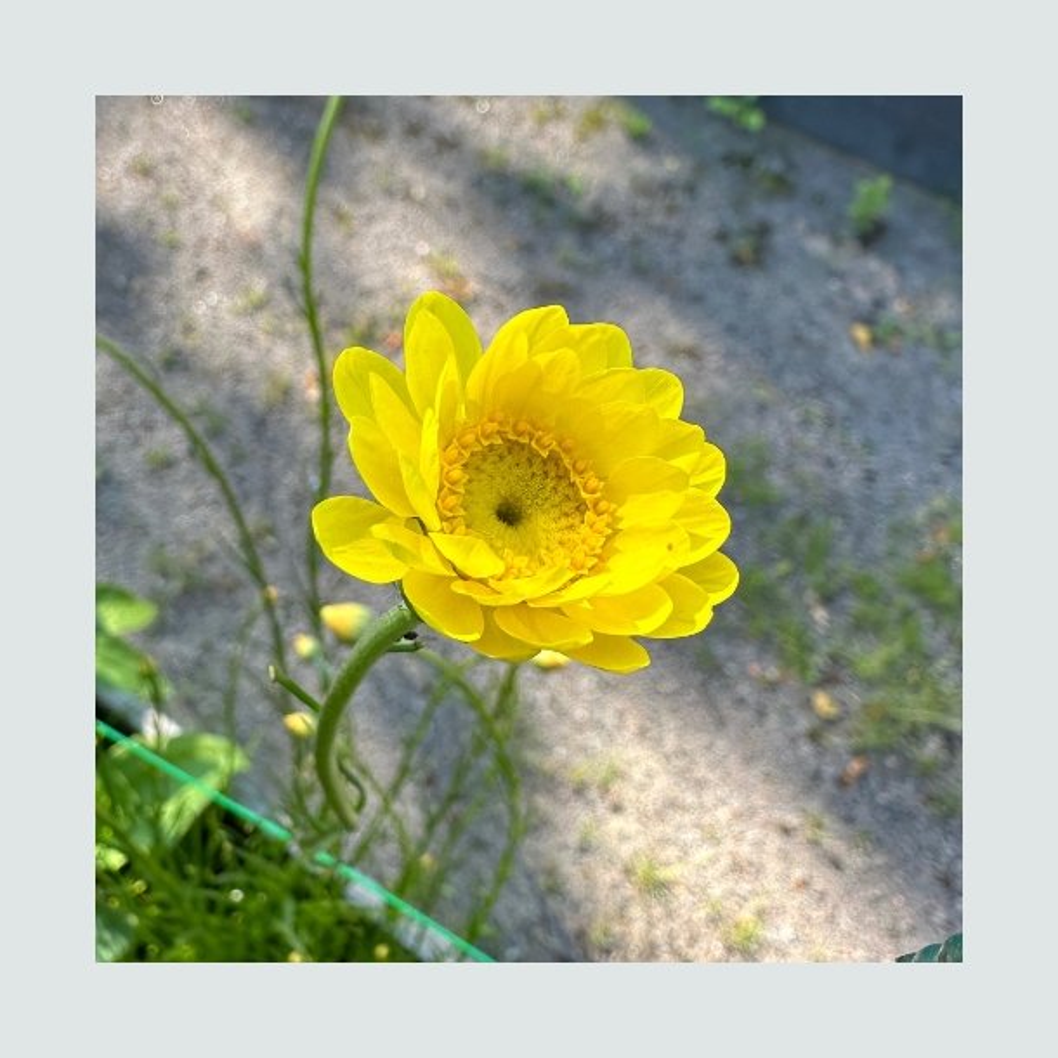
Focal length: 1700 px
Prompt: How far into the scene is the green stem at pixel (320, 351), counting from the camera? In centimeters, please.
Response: About 31.4 centimeters.

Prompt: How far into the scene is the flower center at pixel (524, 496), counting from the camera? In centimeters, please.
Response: About 27.3 centimeters.

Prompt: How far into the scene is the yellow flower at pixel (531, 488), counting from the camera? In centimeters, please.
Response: About 27.4 centimeters.

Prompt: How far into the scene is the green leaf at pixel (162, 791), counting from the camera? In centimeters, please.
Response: About 38.4 centimeters.

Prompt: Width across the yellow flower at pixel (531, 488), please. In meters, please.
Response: About 0.069 meters.

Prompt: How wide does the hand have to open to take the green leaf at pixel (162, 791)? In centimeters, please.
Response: About 3.2 centimeters.

